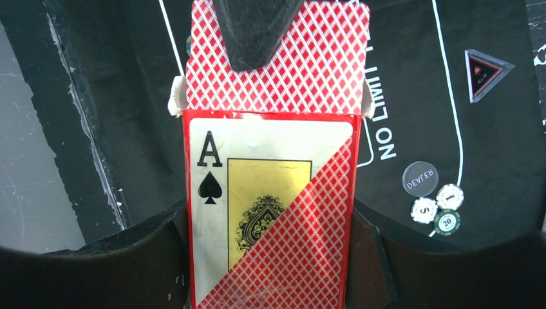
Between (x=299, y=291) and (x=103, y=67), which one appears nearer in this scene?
(x=299, y=291)

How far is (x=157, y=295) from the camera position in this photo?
80mm

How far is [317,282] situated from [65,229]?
1.309 ft

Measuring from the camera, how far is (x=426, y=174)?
1.275ft

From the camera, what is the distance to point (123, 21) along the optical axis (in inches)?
13.71

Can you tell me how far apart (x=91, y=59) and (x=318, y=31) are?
0.363m

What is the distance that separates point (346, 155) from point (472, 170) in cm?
38.9

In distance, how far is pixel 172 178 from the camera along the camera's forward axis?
372 millimetres

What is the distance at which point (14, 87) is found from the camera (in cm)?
34.9

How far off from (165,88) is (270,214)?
1.016 ft

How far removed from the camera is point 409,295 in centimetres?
6.2

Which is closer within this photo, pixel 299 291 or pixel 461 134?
pixel 299 291

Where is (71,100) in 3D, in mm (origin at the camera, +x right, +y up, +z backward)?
(-259, 73, -353)

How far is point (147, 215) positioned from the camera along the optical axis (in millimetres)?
375

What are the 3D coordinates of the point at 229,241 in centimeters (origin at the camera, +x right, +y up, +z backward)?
(-1.7, -3.2, -10.8)

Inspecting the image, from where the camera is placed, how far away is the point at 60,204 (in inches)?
14.46

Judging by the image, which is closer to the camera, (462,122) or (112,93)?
(112,93)
